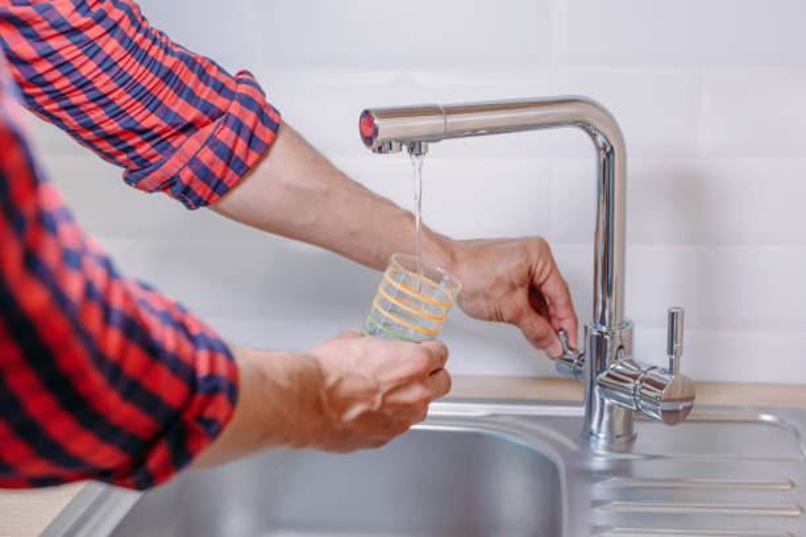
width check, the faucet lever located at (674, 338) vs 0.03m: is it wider no
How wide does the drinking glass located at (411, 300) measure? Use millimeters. 70mm
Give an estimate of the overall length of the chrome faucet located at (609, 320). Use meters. 0.346m
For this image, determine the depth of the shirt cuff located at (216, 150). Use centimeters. 126.2cm
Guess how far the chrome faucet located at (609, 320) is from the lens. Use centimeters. 126.0cm
